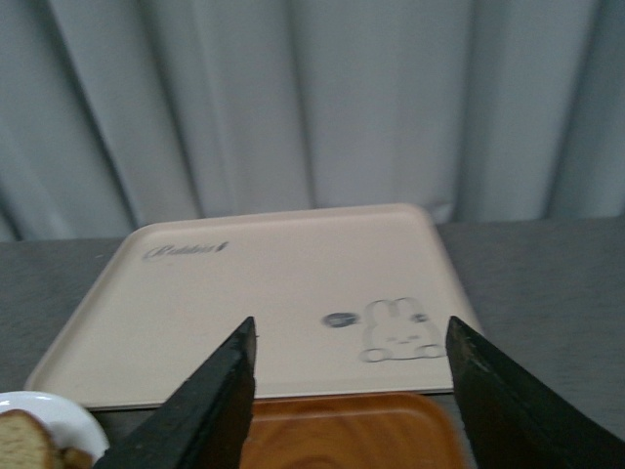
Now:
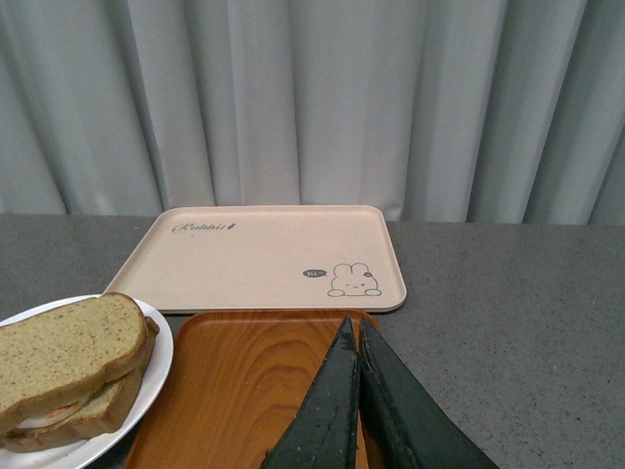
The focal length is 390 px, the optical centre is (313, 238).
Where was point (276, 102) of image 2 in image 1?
[268, 69]
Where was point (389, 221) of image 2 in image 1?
[437, 224]
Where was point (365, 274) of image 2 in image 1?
[417, 317]
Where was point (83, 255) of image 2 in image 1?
[23, 304]
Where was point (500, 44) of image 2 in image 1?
out of view
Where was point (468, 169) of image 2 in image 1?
[551, 146]
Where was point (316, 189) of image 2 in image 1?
[334, 187]
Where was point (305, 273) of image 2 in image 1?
[326, 319]
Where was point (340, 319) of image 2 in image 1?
[386, 412]
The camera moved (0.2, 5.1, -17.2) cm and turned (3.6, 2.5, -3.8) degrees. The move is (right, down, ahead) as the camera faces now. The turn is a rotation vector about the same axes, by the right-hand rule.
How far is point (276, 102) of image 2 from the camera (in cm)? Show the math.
Same point in image 1: (268, 69)
Lens distortion: small
Without the rotation = (268, 69) rotated by (-3.6, -2.5, 3.8) degrees = (262, 93)
Disparity in x = 262 - 276 = -14 px
Pixels from centre = 262 - 313 = -51 px
Depth = (focal length * move right - pixels from centre * move ahead) / disparity = (390 * 0.2 - (-51) * (-17.2)) / (-14) = (78 - 877.2) / (-14) = -799.2 / (-14) = 57.1 cm
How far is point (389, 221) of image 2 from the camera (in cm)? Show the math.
Same point in image 1: (437, 224)
Lens distortion: small
Without the rotation = (437, 224) rotated by (-3.6, -2.5, 3.8) degrees = (418, 256)
Disparity in y = 256 - 221 = 35 px
Pixels from centre = 256 - 238 = 18 px
Depth = (focal length * move down - pixels from centre * move ahead) / disparity = (390 * 5.1 - 18 * (-17.2)) / 35 = (1989 - (-309.6)) / 35 = 2298.6 / 35 = 65.7 cm
